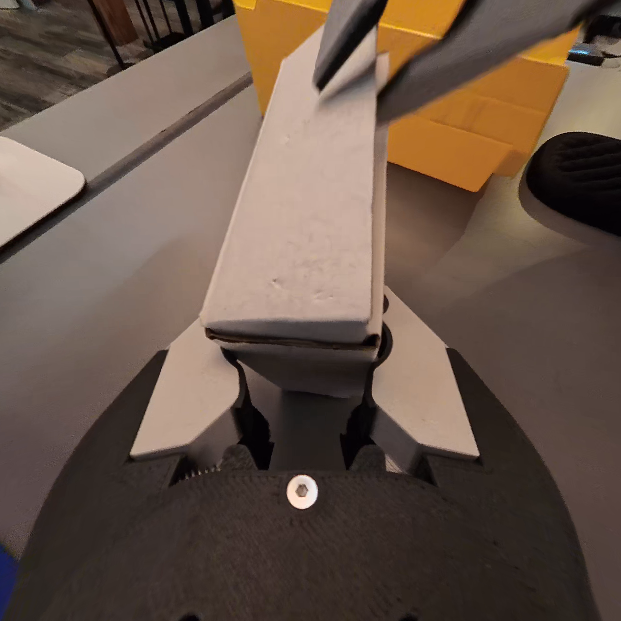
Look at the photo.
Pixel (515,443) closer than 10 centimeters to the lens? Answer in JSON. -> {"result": true}
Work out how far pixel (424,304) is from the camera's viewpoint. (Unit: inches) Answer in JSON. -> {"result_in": 7.9}
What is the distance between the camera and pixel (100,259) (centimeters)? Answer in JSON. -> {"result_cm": 21.6}
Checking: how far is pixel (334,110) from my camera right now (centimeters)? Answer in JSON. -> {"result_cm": 9.4}
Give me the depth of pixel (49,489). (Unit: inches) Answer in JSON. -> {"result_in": 5.6}
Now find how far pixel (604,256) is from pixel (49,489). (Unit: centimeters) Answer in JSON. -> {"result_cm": 43.1}
